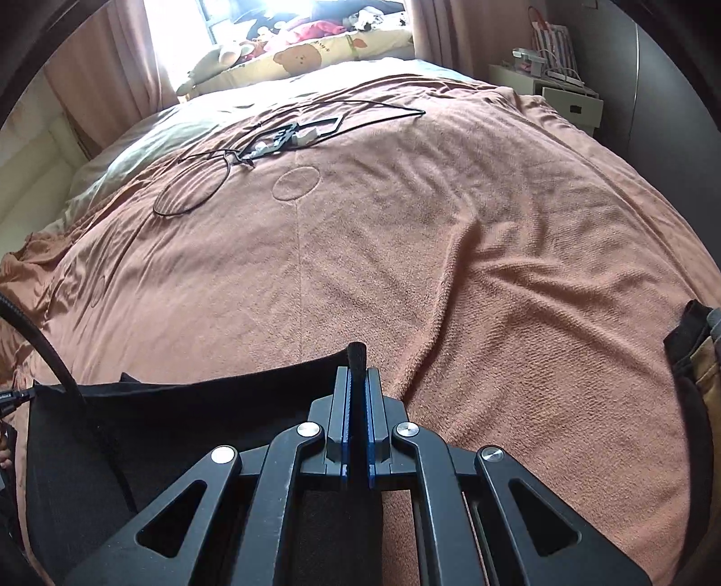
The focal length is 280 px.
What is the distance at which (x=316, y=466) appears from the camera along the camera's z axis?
0.227 ft

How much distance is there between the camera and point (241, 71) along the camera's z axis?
0.87m

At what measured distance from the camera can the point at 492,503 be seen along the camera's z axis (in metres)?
0.05

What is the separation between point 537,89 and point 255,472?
1245 millimetres

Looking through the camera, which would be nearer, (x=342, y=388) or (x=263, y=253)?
(x=342, y=388)

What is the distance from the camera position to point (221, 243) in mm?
250

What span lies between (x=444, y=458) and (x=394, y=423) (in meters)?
0.02

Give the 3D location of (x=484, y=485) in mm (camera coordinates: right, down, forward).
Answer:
(33, 48, 58)

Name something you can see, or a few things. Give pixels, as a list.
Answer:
- garment (189, 414)
- bear-print pillow (306, 56)

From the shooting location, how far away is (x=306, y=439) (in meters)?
0.07

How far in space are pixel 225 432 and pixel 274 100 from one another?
0.98 meters

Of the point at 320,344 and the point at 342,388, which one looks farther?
the point at 320,344

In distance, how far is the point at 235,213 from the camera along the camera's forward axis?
0.27m

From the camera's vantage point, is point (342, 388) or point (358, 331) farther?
point (358, 331)

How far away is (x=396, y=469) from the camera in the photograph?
69mm

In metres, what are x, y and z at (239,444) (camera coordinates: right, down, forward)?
(-0.069, 0.082, 0.141)

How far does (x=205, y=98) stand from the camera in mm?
765

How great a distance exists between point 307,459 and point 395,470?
2.5 centimetres
